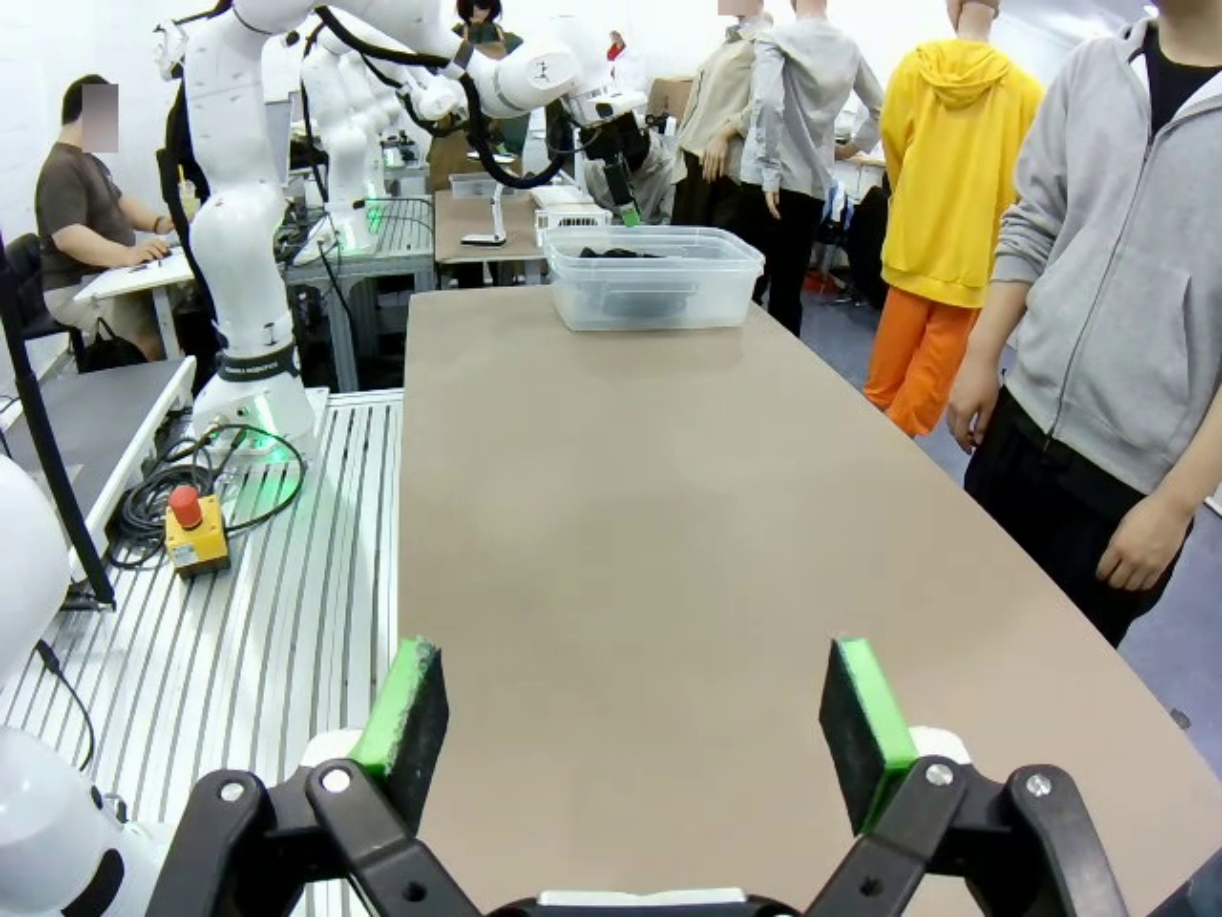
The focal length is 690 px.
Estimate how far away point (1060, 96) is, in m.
0.71
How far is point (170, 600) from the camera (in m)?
0.70
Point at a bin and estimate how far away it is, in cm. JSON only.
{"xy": [653, 277], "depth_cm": 97.6}
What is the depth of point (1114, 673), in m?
0.48
